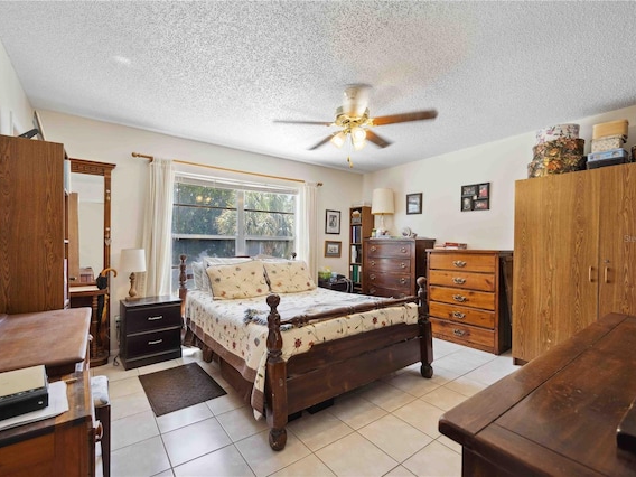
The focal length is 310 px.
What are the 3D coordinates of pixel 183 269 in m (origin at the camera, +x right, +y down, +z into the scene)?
(-1.60, 0.37, 3.60)

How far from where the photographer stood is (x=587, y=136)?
10.4 feet

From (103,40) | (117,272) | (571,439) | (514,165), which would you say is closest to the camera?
(571,439)

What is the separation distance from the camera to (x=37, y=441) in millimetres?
759

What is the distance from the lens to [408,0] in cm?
162

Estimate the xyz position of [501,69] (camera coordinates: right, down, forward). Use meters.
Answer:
(1.32, -1.21, 2.29)

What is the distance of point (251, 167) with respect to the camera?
14.1 ft

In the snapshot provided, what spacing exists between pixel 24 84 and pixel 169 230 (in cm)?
175

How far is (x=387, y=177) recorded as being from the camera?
5.28m

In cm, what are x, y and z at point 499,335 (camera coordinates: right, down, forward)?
(199, 107, 349)

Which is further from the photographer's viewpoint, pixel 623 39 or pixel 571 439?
pixel 623 39

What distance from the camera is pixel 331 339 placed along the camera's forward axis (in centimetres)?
220

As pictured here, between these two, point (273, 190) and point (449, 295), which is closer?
point (449, 295)

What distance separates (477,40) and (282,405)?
2.55m

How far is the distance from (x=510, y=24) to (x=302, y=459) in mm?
2767

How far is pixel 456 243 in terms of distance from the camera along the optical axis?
14.1 ft

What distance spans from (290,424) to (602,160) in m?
3.37

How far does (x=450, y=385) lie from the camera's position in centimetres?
273

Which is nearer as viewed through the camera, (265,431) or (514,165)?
(265,431)

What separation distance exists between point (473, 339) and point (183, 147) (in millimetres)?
4130

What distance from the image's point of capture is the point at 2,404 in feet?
2.47

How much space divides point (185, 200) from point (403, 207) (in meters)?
3.26

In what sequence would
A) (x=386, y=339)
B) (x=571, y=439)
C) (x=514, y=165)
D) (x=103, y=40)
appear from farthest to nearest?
(x=514, y=165) → (x=386, y=339) → (x=103, y=40) → (x=571, y=439)
